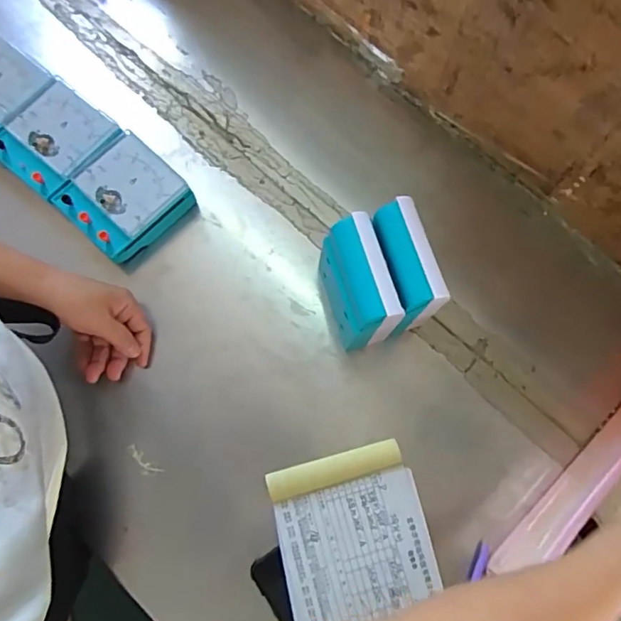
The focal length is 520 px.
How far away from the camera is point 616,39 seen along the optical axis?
1.313 feet

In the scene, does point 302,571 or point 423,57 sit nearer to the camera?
point 302,571

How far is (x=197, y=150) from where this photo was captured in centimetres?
60.9

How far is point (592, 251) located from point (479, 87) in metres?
0.224

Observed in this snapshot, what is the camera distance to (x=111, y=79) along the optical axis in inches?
24.76

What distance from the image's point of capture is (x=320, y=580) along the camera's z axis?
0.476 m

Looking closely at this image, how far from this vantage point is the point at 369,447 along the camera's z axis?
506 millimetres

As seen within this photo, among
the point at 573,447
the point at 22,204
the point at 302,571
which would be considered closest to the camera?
the point at 302,571

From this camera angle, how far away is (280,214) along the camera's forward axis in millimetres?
594

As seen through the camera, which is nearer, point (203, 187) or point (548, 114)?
point (548, 114)

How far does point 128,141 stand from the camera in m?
0.574

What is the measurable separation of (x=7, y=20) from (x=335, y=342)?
1.897 ft

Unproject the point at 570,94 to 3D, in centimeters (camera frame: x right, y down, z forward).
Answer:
(23.6, -19.7, 46.6)

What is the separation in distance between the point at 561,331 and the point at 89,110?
58.5 centimetres

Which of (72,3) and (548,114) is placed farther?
(72,3)

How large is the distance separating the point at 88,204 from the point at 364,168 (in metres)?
0.310

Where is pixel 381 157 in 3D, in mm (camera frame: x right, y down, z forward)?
(85, -182, 612)

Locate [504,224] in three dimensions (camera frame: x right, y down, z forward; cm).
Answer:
(22.6, -10.1, 59.9)

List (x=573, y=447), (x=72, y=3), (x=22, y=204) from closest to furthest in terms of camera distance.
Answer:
(x=573, y=447)
(x=22, y=204)
(x=72, y=3)

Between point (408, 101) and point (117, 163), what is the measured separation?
351 mm

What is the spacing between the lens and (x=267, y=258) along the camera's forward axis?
57.7cm

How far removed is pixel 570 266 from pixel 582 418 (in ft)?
0.557

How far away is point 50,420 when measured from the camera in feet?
1.387
